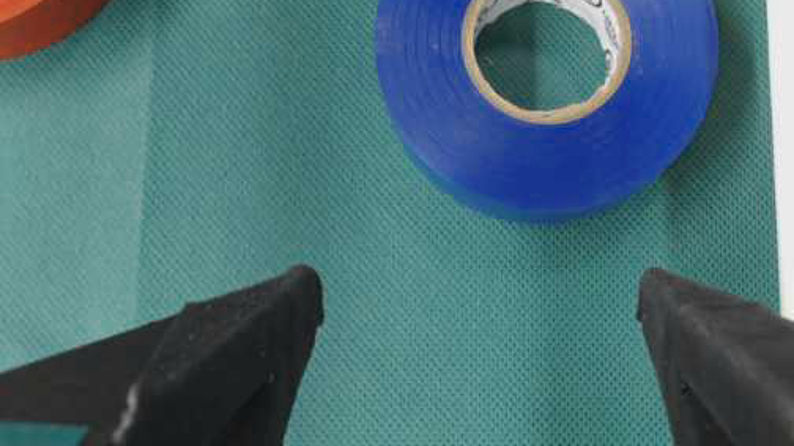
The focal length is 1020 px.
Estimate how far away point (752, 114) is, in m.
0.239
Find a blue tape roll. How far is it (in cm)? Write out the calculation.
Location: (509, 166)
Edges: (377, 49), (716, 49)
Apparent size = 716 - 377 = 339 px
Actual size ≈ 7.3 cm
Depth = focal length · actual size / apparent size = 1020 · 7.3 / 339 = 22.0 cm
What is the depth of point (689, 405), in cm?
13.7
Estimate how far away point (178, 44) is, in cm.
23.8
